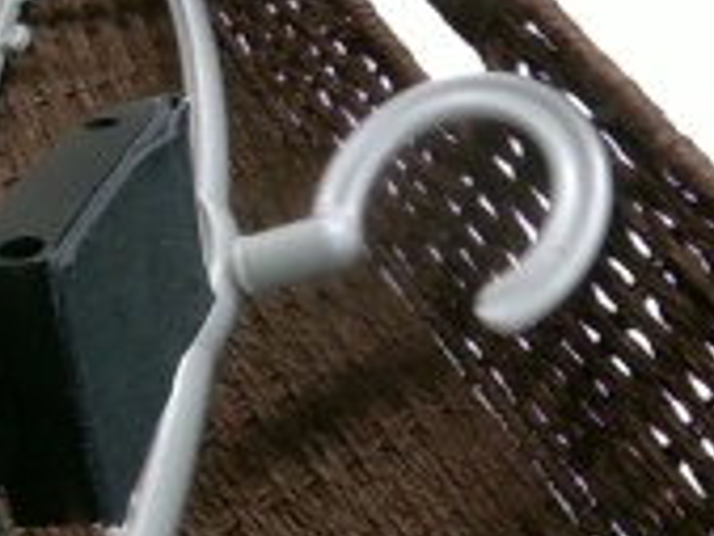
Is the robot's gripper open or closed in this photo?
It can't be told from this photo, because no pair of gripper jaws is clearly visible.

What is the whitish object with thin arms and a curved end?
It is a clothes hanger.

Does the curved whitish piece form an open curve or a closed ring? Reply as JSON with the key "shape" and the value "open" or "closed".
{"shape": "open"}

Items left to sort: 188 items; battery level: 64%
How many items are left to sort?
There are 188 items left to sort.

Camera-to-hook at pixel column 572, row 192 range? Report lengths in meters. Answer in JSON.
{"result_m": 0.195}

